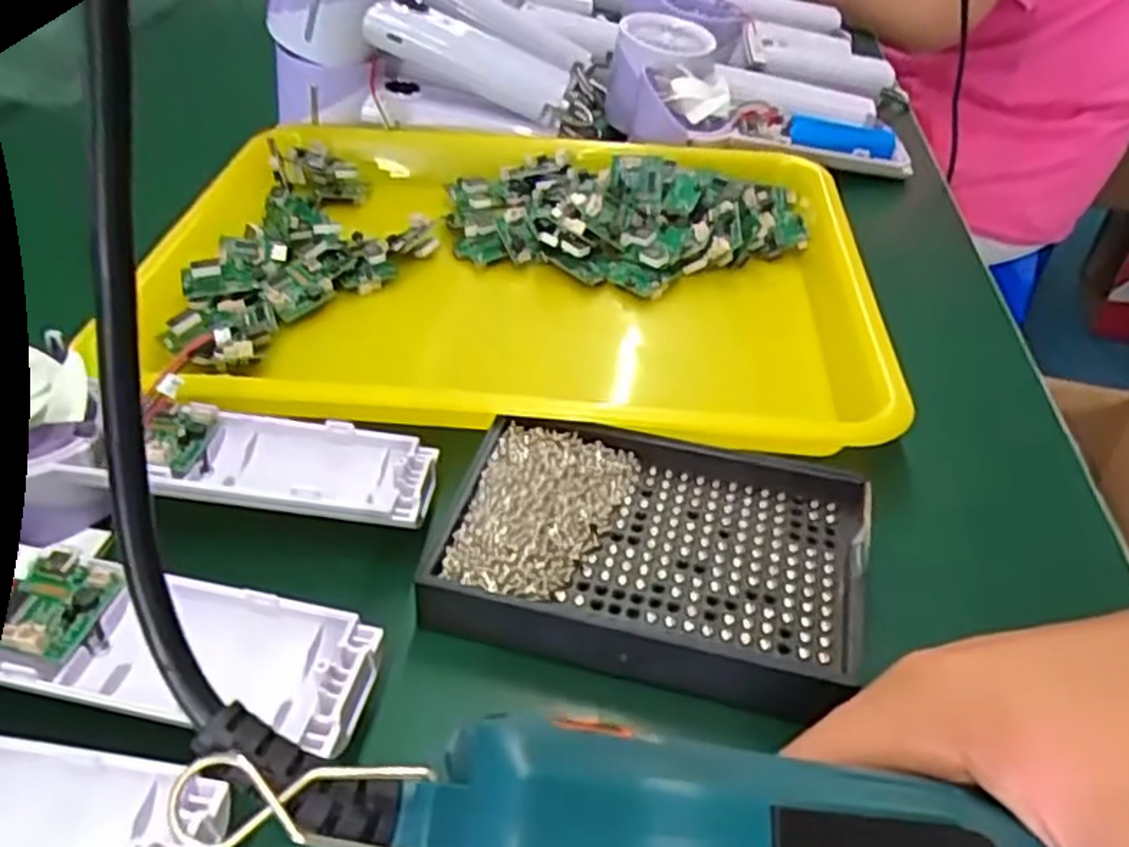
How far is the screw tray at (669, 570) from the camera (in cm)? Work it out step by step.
Edges: (422, 556), (861, 665)
Physical size ≈ 15.4 cm
Apparent size = sqrt((861 - 422)^2 + (665 - 556)^2) = 452 px
Focal length ≈ 850 px
Depth = focal length * physical size / apparent size = 850 * 15.4 / 452 = 29.0 cm
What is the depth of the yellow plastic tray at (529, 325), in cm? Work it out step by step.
Edges: (139, 268), (887, 325)
Physical size ≈ 37.8 cm
Apparent size = sqrt((887 - 139)^2 + (325 - 268)^2) = 750 px
Depth = focal length * physical size / apparent size = 850 * 37.8 / 750 = 42.8 cm
